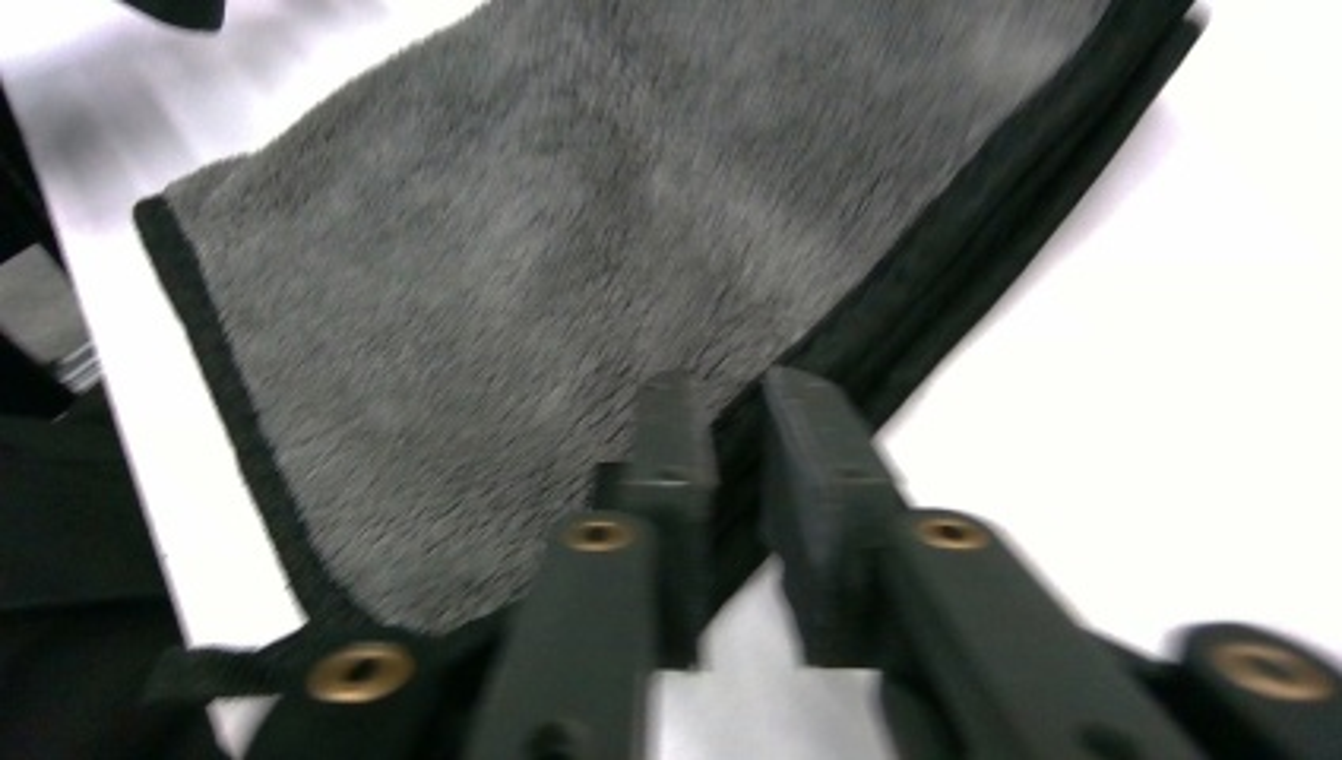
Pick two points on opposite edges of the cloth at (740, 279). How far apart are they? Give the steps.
Real span ≈ 16.9 cm
Edges: (197, 353), (1044, 238)
Span in pixels = √((1044 - 197)² + (353 - 238)²) = 855 px
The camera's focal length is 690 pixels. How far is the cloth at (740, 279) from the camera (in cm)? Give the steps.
Depth = focal length × real span / span in pixels = 690 × 16.9 / 855 = 13.6 cm
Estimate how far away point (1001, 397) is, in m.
0.12
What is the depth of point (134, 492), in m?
0.16
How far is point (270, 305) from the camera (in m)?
0.14
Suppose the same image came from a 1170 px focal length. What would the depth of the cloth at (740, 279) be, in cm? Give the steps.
Depth = focal length × real span / span in pixels = 1170 × 16.9 / 855 = 23.1 cm
